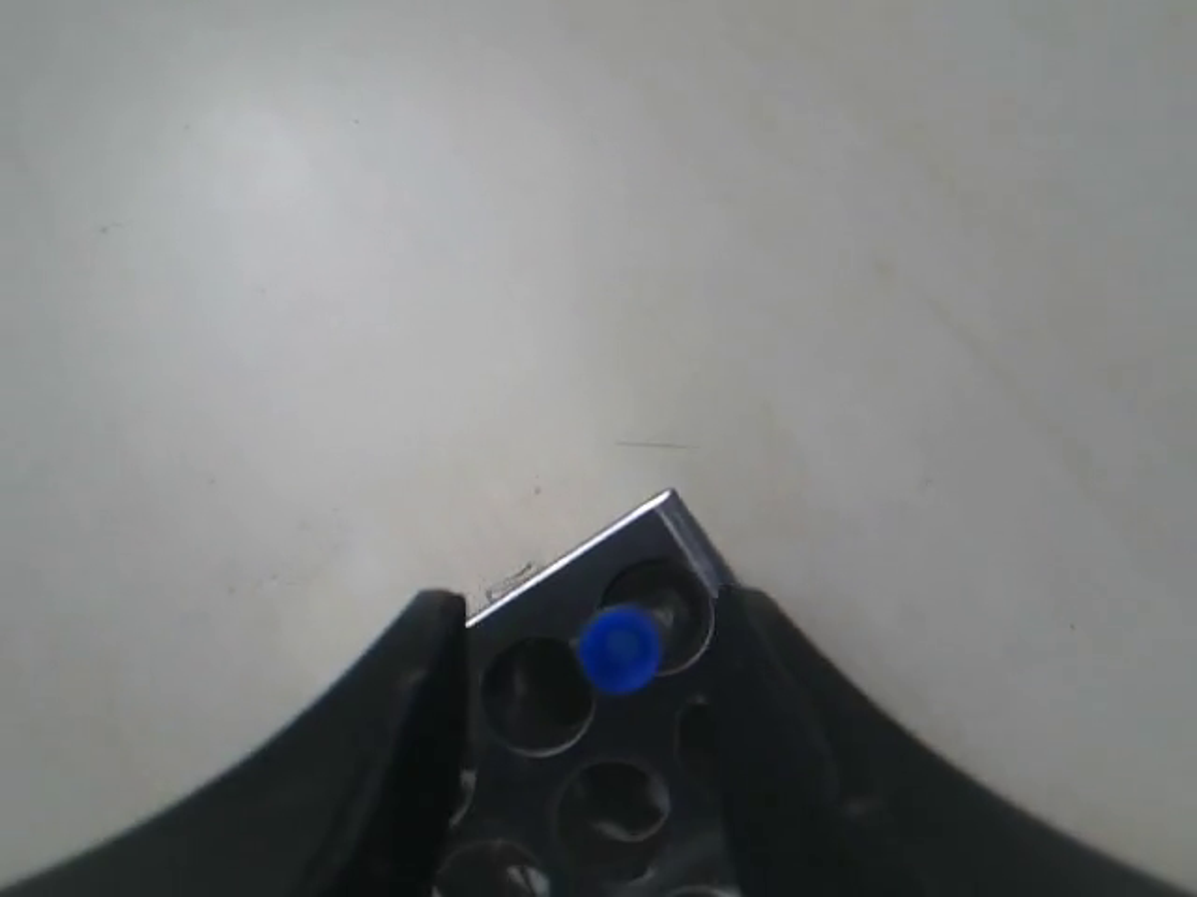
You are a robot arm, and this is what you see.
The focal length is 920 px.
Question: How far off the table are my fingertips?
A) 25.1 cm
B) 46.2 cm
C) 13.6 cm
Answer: C

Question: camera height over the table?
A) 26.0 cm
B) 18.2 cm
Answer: A

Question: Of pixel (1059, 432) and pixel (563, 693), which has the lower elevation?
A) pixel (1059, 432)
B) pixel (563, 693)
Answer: A

